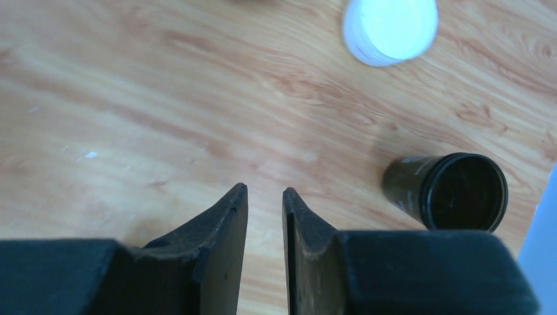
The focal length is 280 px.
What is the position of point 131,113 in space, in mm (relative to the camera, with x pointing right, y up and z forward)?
(-156, 46, 303)

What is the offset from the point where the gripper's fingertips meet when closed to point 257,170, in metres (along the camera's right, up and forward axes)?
(-0.015, 0.001, 0.183)

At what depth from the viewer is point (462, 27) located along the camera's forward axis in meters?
0.36

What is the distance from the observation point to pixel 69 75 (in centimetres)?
28.9

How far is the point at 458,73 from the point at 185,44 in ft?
1.13

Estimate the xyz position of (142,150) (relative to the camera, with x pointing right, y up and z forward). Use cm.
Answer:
(-14.6, 0.6, 30.8)

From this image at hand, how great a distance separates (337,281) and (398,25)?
0.32 metres

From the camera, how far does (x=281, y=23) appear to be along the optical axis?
0.32 m

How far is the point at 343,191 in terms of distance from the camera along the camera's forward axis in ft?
1.16

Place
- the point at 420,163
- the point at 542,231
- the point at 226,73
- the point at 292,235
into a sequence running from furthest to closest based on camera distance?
the point at 542,231 > the point at 226,73 > the point at 420,163 > the point at 292,235

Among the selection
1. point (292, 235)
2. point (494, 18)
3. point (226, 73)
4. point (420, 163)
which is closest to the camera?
point (292, 235)

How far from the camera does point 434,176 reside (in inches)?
10.24

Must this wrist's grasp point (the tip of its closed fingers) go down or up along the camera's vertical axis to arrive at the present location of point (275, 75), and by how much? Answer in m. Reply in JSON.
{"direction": "up", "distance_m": 0.112}

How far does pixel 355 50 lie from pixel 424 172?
0.15 m

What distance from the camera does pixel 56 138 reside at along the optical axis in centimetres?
29.2

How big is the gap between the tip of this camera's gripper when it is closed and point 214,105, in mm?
194

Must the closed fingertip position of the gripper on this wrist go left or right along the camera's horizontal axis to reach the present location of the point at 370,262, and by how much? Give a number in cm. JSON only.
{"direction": "right", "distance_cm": 1.7}

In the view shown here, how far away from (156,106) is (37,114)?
0.385ft

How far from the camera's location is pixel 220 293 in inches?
3.42

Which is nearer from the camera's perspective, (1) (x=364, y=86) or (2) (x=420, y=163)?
(2) (x=420, y=163)

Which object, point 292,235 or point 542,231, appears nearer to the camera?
point 292,235

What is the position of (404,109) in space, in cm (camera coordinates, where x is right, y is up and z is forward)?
(16.4, 5.9, 35.9)

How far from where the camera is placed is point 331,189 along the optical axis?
1.151 ft

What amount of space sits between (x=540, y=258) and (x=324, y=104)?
0.42m

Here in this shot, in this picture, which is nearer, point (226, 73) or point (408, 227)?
point (226, 73)

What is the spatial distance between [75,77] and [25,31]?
0.197ft

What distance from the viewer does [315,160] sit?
1.128 ft
